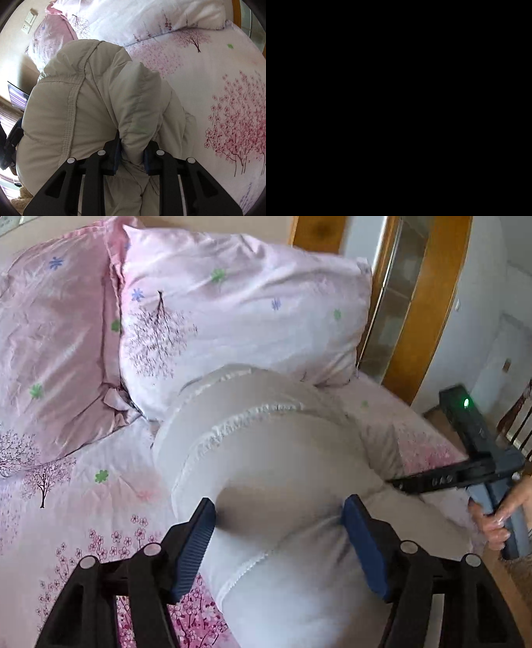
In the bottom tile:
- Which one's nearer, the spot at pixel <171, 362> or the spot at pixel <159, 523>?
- the spot at pixel <159, 523>
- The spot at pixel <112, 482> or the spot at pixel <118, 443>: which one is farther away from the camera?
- the spot at pixel <118, 443>
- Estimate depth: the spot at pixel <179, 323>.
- about 32.8cm
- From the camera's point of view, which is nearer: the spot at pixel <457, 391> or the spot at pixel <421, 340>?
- the spot at pixel <457, 391>
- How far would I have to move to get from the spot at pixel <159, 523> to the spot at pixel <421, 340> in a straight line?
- about 180.4cm
